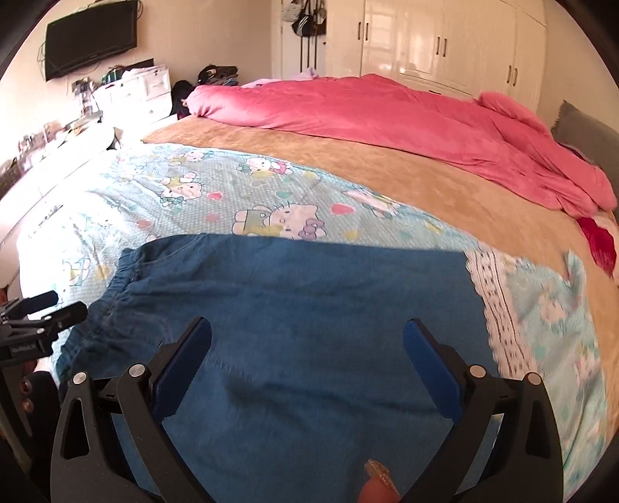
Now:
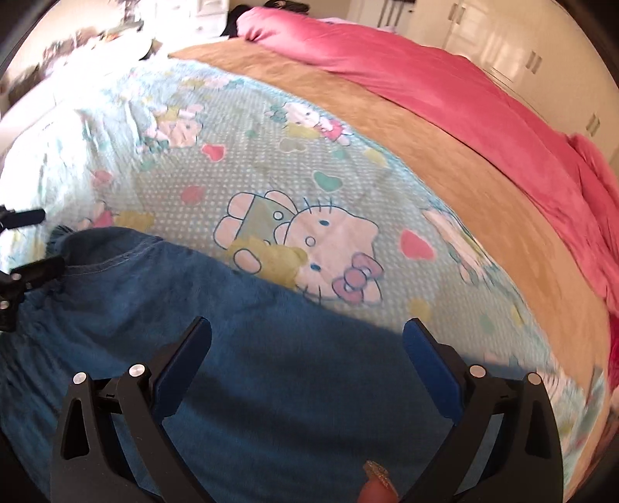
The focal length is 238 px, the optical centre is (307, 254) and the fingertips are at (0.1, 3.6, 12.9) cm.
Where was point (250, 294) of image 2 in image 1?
[258, 243]
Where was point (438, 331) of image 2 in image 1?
[366, 241]
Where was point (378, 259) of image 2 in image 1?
[320, 219]
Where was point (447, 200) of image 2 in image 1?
[361, 182]
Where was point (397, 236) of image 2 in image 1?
[329, 207]
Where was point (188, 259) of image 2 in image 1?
[223, 236]
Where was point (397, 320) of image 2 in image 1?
[338, 240]
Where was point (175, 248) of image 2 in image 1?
[215, 235]
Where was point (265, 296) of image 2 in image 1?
[266, 241]
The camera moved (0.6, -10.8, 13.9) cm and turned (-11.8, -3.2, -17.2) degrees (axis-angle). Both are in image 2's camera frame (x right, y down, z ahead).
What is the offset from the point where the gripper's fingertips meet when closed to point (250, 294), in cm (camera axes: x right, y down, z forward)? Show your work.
In image 1: (258, 243)
Lens distortion: small
Without the rotation = (258, 243) rotated by (11.8, 3.2, 17.2) degrees = (283, 181)
Disparity in y = 181 - 294 = -113 px
Pixels from centre = 181 - 254 = -73 px
Depth = (focal length * move down - pixels from centre * move ahead) / disparity = (238 * (-10.8) - (-73) * 13.9) / (-113) = (-2570.4 - (-1014.7)) / (-113) = -1555.7 / (-113) = 13.8 cm
Right of the camera = (x - centre x) * depth / focal length = (250 - 307) * 13.8 / 238 = -3.3 cm
Down from the camera = (y - centre y) * depth / focal length = (294 - 254) * 13.8 / 238 = 2.3 cm
Offset = (right, down, depth) - fingertips = (-3.3, 2.3, 13.8) - (0.1, 3.6, 12.9) = (-3.4, -1.3, 0.9) cm
Between the fingers? maybe
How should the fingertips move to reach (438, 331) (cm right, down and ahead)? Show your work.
In image 1: (366, 241)
Lens distortion: too large to triangulate
Depth ~ 15.2 cm
Right of the camera ~ 9.8 cm
Down from the camera ~ 5.8 cm
Offset = (right, down, depth) - fingertips = (9.8, 5.8, 15.2) - (0.1, 3.6, 12.9) = (9.7, 2.2, 2.3) cm
Between the fingers? no
